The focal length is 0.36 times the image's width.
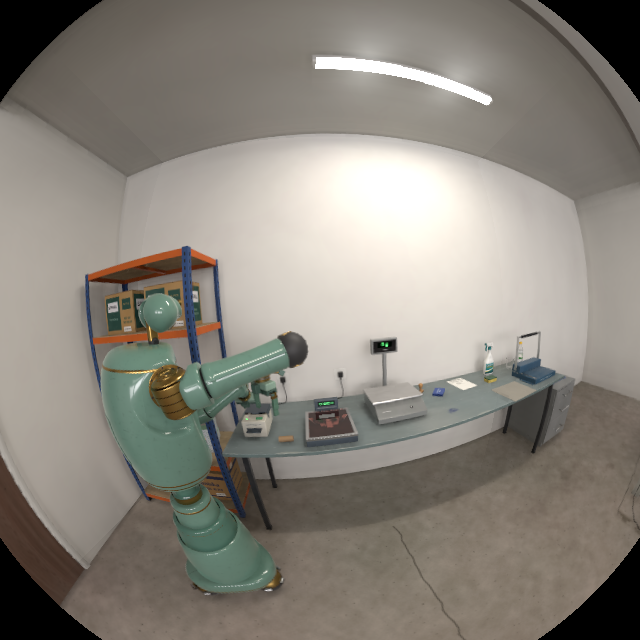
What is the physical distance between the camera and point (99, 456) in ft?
2.971

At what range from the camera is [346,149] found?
1.466 metres

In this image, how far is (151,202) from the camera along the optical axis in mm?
1394

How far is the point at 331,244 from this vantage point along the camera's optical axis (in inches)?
59.92

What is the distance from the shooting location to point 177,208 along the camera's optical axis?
142.1cm

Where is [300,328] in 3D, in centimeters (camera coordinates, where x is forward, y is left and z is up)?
(155.4, 13.0, -5.7)

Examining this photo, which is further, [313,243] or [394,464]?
[394,464]

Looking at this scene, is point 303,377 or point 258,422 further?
point 303,377

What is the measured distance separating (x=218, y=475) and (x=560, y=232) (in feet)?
14.205

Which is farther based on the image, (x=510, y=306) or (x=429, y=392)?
(x=510, y=306)

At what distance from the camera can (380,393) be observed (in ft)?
4.387

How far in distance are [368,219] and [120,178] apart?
2203 millimetres

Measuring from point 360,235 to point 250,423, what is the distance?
1.368 metres

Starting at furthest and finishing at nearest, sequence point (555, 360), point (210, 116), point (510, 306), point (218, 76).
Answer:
point (555, 360) → point (510, 306) → point (210, 116) → point (218, 76)

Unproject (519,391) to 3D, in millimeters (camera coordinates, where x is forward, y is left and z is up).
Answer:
(1119, -1351, -484)

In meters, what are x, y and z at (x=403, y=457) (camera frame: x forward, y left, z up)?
(1.697, -0.727, -1.197)

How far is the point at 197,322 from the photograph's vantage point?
1.312 meters

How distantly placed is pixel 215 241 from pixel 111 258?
0.986 metres

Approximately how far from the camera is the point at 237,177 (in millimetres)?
1436

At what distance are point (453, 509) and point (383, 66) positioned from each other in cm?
276.1

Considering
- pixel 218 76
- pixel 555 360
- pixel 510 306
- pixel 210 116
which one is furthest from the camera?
pixel 555 360

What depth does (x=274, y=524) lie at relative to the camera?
1.135 m

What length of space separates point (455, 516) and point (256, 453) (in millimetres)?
1375
